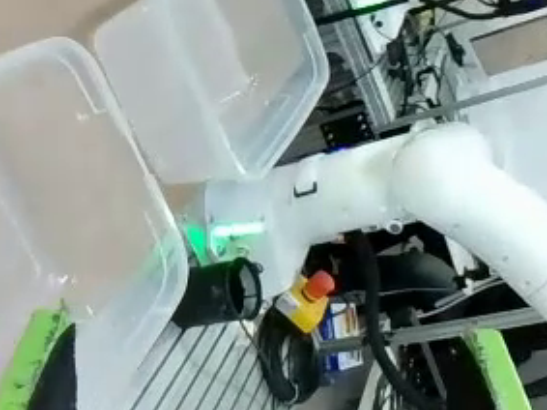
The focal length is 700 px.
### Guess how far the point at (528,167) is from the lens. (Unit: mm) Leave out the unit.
2048

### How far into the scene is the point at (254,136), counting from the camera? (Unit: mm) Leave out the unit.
830

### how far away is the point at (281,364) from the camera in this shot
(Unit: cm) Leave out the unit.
109.4

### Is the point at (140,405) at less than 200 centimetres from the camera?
Yes

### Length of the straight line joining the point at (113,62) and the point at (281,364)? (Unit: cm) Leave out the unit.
61.8

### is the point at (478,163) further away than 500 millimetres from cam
Yes

